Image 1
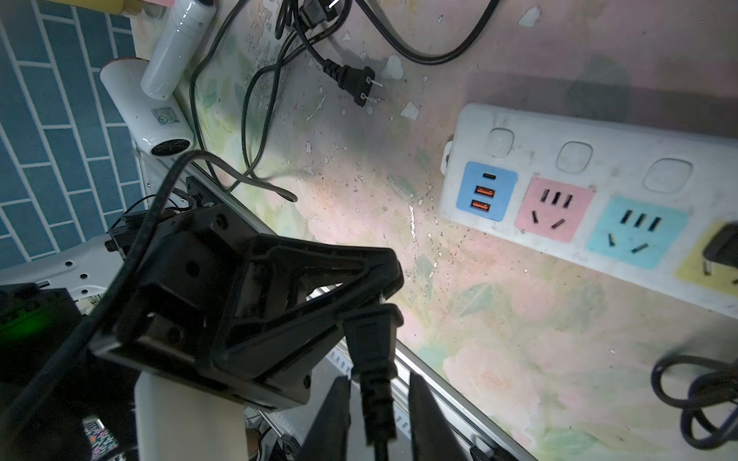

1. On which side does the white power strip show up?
Right
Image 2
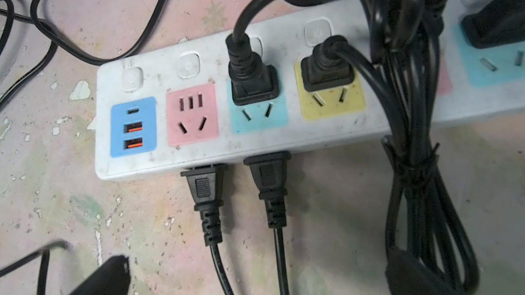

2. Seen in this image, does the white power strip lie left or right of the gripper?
Left
